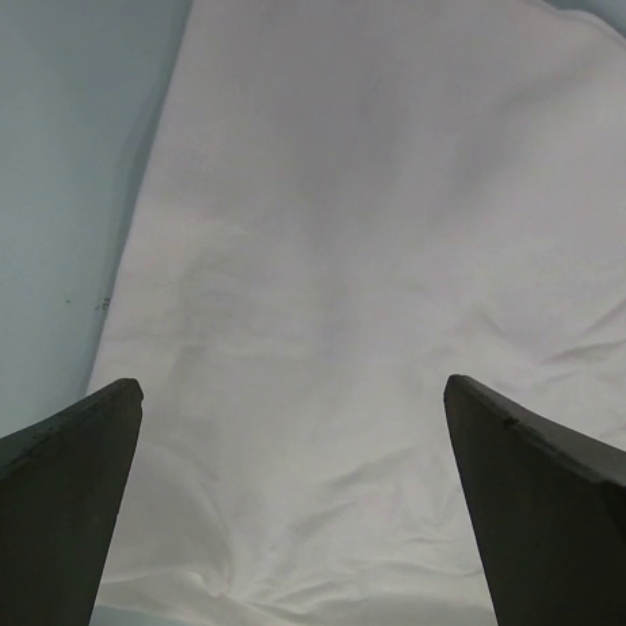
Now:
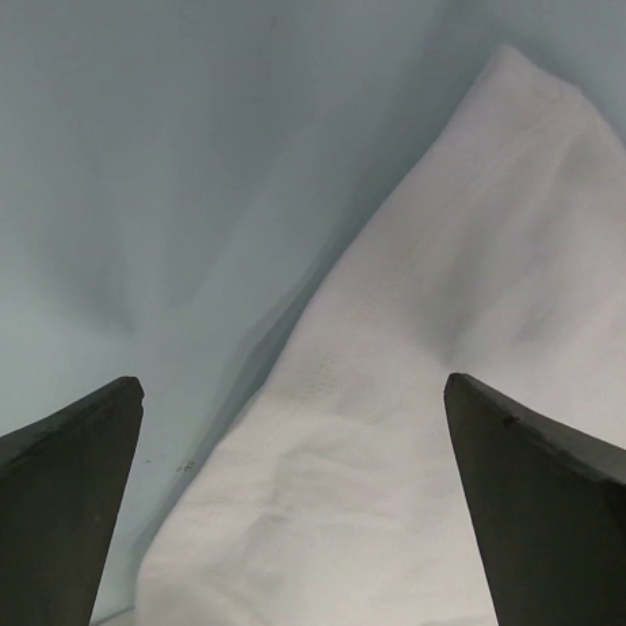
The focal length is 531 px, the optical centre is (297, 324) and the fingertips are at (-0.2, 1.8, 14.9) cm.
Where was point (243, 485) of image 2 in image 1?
[155, 315]
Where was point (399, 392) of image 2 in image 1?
[271, 188]
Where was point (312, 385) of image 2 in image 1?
[188, 184]
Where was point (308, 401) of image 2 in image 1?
[188, 204]
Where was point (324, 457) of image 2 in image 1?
[220, 273]
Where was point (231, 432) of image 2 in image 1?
[127, 249]
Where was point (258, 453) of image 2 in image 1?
[159, 275]
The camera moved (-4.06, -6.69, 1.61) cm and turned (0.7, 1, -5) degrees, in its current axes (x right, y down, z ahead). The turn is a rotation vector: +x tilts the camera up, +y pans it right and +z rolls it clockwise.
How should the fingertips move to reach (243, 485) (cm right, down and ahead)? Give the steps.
Match in image 1: (155, 315)
Lens distortion: small
Corrected for the turn = (155, 315) rotated by (-0.7, -1, 5) degrees = (146, 309)
Disparity in y = 309 − 485 = -176 px
Pixels from centre = 309 − 324 = -15 px
Depth = (focal length × move down − pixels from centre × move ahead) / disparity = (531 × (-6.69) − (-15) × 1.61) / (-176) = (-3552.39 − (-24.15)) / (-176) = -3528.24 / (-176) = 20.0 cm
Right of the camera = (x − centre x) × depth / focal length = (243 − 297) × 20.0 / 531 = -2.0 cm
Down from the camera = (y − centre y) × depth / focal length = (485 − 324) × 20.0 / 531 = 6.1 cm
From the fingertips = (right, down, depth) − fingertips = (-2.0, 6.1, 20.0) − (-0.2, 1.8, 14.9) = (-1.8, 4.3, 5.1) cm
Is that point where the fingertips would close? no
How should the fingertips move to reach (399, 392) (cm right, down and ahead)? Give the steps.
Match in image 1: (271, 188)
Lens distortion: small
Corrected for the turn = (271, 188) rotated by (-0.7, -1, 5) degrees = (273, 193)
Disparity in y = 193 − 392 = -199 px
Pixels from centre = 193 − 324 = -131 px
Depth = (focal length × move down − pixels from centre × move ahead) / disparity = (531 × (-6.69) − (-131) × 1.61) / (-199) = (-3552.39 − (-210.91)) / (-199) = -3341.48 / (-199) = 16.8 cm
Right of the camera = (x − centre x) × depth / focal length = (399 − 297) × 16.8 / 531 = 3.2 cm
Down from the camera = (y − centre y) × depth / focal length = (392 − 324) × 16.8 / 531 = 2.2 cm
From the fingertips = (right, down, depth) − fingertips = (3.2, 2.2, 16.8) − (-0.2, 1.8, 14.9) = (3.4, 0.4, 1.9) cm
Is that point where the fingertips would close? maybe
